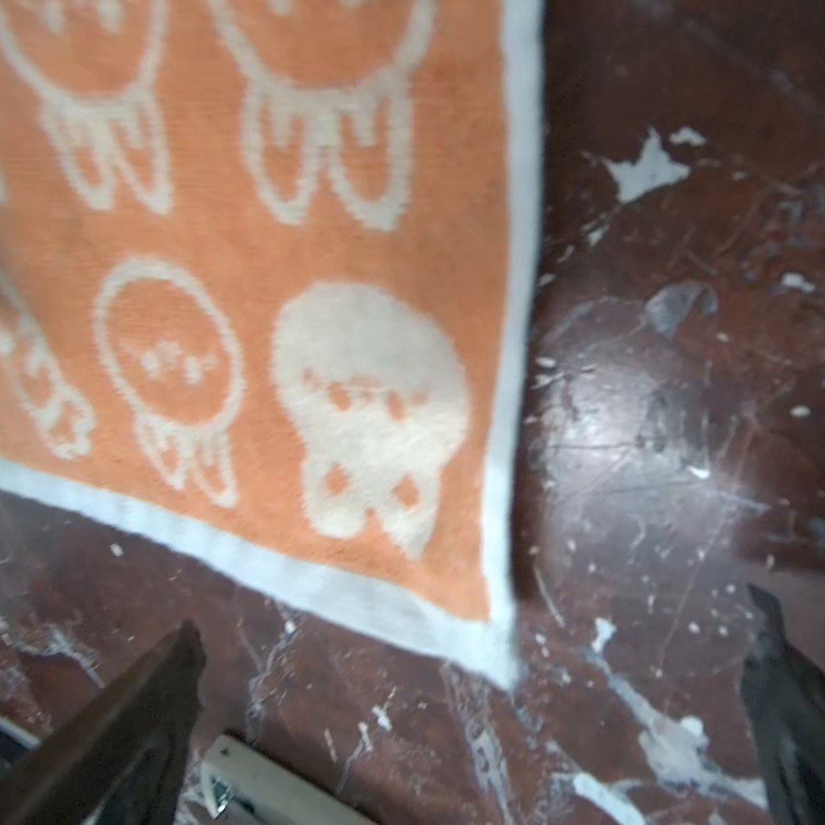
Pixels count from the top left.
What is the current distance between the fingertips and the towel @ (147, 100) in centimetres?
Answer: 12.5 cm
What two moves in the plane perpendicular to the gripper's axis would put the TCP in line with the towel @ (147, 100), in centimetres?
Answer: 6.8 cm left and 7.8 cm up
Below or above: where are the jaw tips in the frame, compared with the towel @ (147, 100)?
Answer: below
